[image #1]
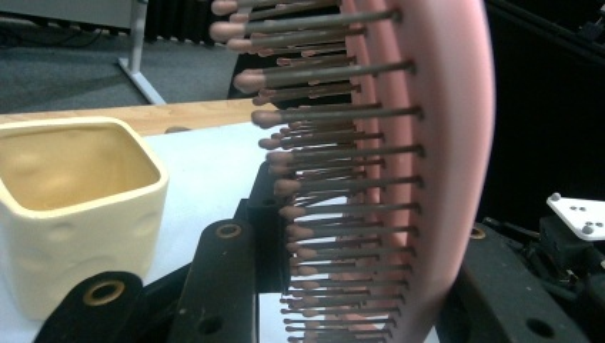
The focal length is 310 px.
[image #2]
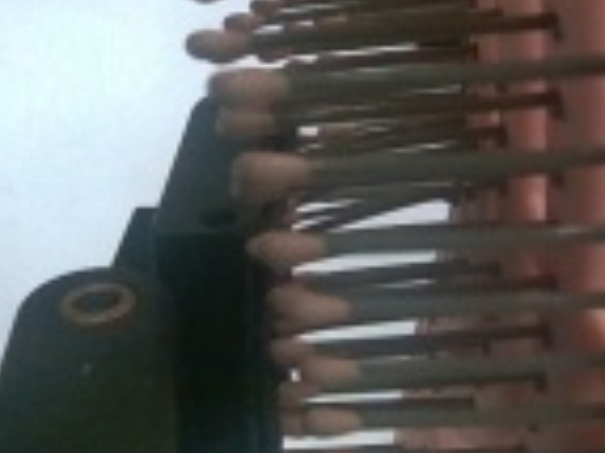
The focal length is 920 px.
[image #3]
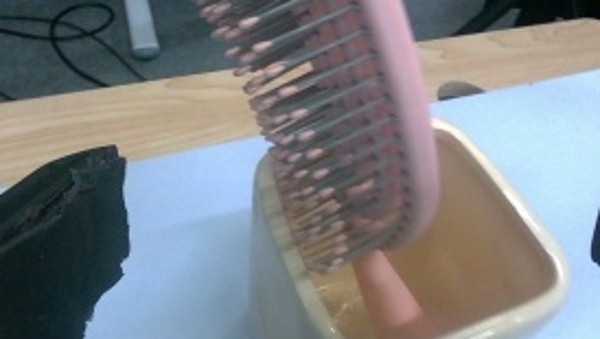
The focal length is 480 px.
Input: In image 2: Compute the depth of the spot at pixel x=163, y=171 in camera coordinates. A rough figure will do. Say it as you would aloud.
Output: Three hundred eighty millimetres
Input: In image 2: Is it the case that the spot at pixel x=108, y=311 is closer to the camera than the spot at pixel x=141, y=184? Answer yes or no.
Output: Yes
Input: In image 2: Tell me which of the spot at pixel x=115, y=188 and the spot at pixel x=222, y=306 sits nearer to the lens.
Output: The spot at pixel x=222, y=306
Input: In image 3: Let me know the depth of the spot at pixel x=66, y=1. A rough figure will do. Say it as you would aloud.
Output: One thousand four hundred thirty-nine millimetres
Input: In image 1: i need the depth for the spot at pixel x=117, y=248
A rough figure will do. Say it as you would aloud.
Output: One hundred ninety-four millimetres
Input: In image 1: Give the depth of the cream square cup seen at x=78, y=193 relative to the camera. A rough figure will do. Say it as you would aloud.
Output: Two hundred thirty-seven millimetres
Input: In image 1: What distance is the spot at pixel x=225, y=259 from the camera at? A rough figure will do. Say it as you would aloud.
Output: Sixty-five millimetres
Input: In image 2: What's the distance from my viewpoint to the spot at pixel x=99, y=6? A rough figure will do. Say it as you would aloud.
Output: Four hundred forty-three millimetres
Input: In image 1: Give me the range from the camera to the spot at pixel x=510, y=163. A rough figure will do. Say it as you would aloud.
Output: Nine hundred thirty millimetres
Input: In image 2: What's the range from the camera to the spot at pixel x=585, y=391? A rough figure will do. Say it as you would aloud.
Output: Sixty-eight millimetres
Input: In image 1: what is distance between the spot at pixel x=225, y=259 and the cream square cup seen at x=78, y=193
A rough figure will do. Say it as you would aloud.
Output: Two hundred thirty-two millimetres
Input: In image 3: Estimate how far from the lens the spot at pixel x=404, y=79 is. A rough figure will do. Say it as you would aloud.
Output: Eighty-four millimetres
